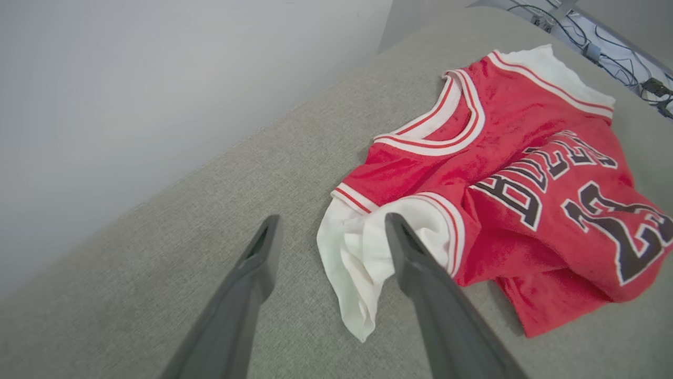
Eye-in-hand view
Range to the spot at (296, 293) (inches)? The z-distance from the camera to the spot at (296, 293) is 8 in.
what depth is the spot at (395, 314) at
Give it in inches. In this image, the depth of the spot at (395, 314) is roughly 8 in.
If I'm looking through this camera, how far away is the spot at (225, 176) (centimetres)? Seen from the camera, the spot at (225, 176) lies at a depth of 26 cm.
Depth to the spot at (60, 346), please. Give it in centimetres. The depth of the spot at (60, 346) is 17 cm.
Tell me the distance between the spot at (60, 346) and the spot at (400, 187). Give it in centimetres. The direct distance between the spot at (60, 346) and the spot at (400, 187) works out to 29 cm.
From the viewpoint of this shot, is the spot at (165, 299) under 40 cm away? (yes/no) yes
